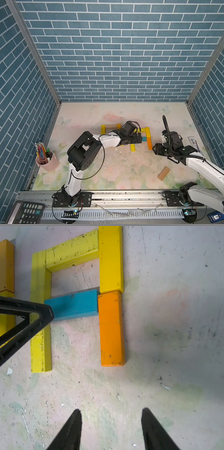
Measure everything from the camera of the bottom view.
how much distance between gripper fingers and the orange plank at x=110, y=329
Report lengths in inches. 3.6 in
